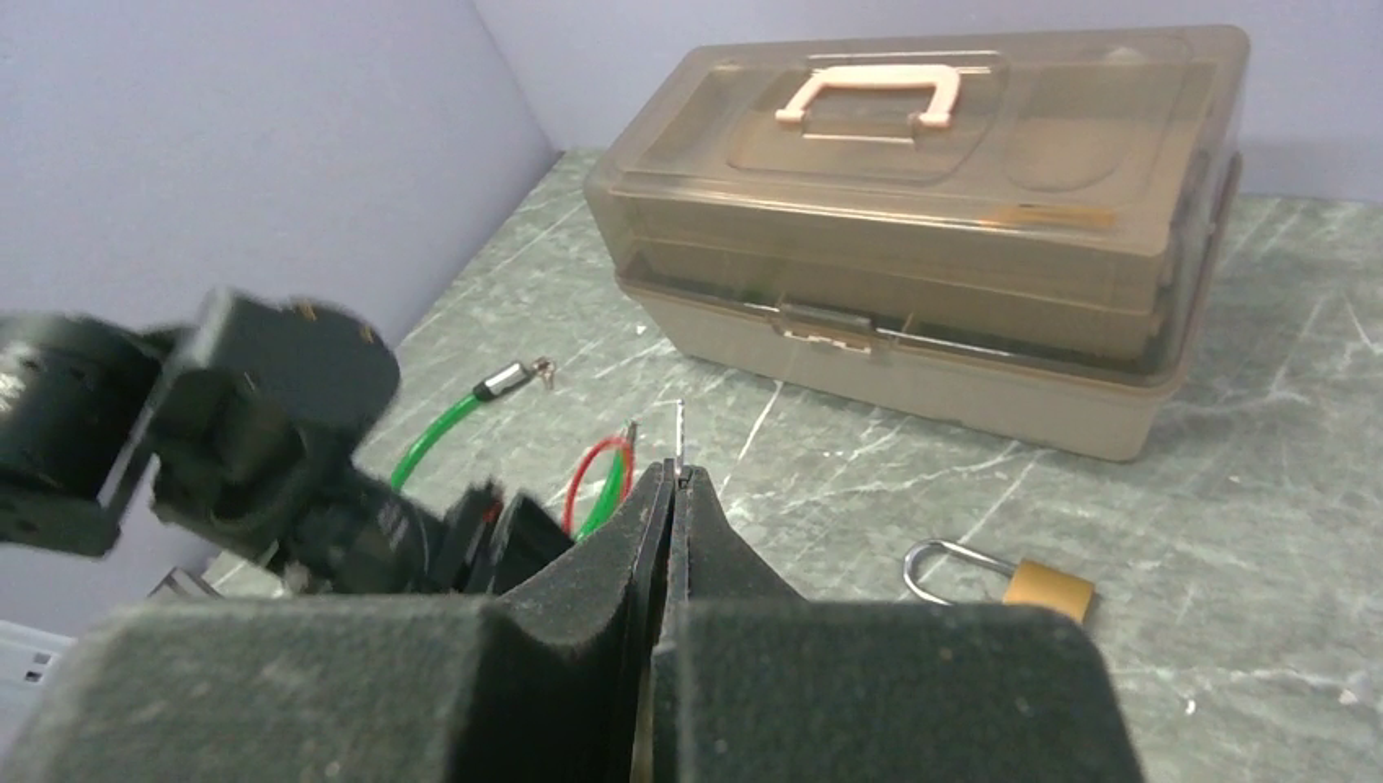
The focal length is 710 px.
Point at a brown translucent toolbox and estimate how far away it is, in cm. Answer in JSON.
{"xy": [909, 216], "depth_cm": 41.0}
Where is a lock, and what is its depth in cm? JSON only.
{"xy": [1039, 578], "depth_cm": 45.1}
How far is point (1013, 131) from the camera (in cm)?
41.4
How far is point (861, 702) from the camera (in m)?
0.03
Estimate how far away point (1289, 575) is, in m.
0.42
